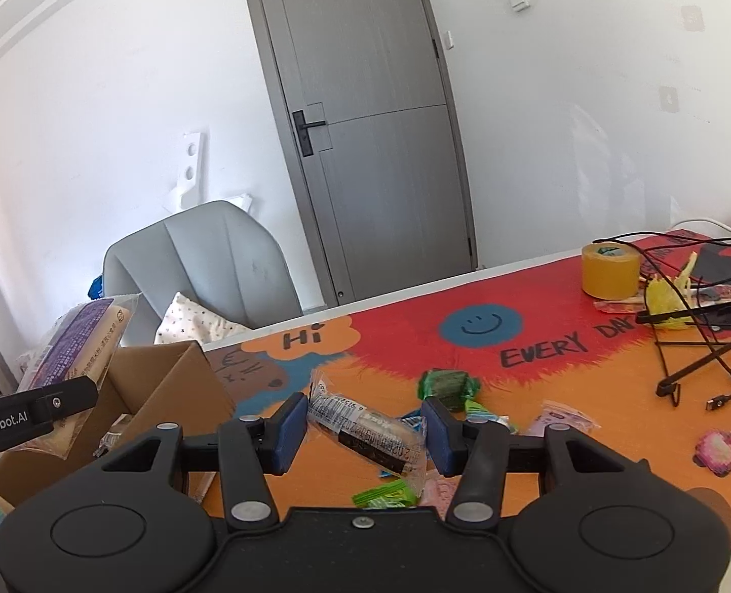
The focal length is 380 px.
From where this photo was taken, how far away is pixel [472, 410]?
That's 261 millimetres.

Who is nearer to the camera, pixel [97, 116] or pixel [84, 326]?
Pixel [84, 326] is nearer.

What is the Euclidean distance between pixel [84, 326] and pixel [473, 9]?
It comes to 1579 millimetres.

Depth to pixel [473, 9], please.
1111 millimetres or so.

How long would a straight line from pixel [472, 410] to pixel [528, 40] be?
1164 millimetres or so.

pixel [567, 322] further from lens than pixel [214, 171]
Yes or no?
no

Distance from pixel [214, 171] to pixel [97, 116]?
The distance is about 780 millimetres.

